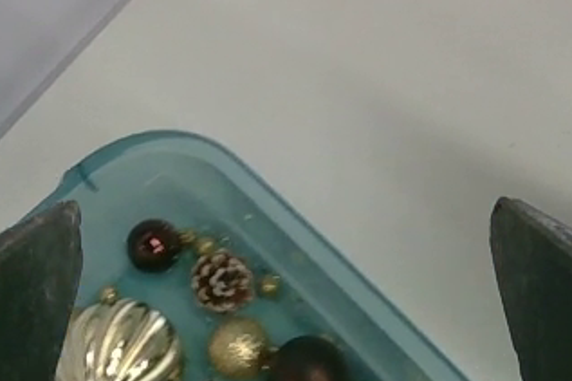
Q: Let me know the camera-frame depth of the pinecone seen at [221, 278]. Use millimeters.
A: The z-distance from the camera to the pinecone seen at [221, 278] is 439 millimeters.
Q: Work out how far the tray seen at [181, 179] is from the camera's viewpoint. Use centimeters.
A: From the lens, the tray seen at [181, 179] is about 46 centimeters away.
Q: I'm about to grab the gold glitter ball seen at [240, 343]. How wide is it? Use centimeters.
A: To fit around the gold glitter ball seen at [240, 343], the fingers should spread 3 centimeters.
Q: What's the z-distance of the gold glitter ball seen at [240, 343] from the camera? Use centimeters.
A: The gold glitter ball seen at [240, 343] appears at a camera distance of 42 centimeters.
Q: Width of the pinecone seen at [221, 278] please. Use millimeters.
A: The pinecone seen at [221, 278] measures 39 millimeters across.
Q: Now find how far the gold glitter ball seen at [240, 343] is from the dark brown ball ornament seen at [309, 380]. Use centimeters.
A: The vector from the dark brown ball ornament seen at [309, 380] to the gold glitter ball seen at [240, 343] has a length of 5 centimeters.
